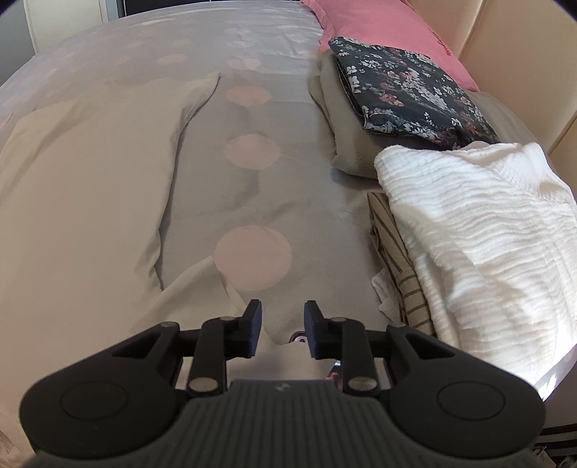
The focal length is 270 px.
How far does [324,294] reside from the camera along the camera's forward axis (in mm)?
237

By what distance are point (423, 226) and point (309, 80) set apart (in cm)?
40.0

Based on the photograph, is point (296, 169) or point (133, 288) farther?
point (296, 169)

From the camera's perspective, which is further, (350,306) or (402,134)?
(402,134)

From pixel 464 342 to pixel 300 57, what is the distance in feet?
2.055

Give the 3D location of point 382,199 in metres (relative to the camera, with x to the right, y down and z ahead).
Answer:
(0.087, -0.039, 0.228)

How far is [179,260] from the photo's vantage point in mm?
237

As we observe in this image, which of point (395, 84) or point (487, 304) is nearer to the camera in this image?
point (487, 304)

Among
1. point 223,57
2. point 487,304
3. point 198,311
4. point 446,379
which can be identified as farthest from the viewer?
point 223,57

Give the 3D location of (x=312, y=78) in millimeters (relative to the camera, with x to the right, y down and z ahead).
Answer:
(55, -320, 453)

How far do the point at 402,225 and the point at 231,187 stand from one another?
180 millimetres

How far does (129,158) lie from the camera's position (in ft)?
0.967

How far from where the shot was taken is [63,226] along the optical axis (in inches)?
9.28

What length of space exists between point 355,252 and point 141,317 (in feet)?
0.684

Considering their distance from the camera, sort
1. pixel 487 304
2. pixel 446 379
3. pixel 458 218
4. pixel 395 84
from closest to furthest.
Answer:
pixel 446 379, pixel 487 304, pixel 458 218, pixel 395 84

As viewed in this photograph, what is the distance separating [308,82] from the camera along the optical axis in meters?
0.442

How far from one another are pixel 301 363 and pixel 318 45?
737 mm

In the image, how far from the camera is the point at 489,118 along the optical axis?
34.1 cm

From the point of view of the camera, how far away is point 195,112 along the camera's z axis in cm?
35.8

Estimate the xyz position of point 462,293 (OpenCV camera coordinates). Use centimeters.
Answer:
(11.0, 3.1, 13.9)

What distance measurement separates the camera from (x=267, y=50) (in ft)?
1.711

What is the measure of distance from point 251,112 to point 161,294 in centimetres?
29.0

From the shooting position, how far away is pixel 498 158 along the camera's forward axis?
0.195 m
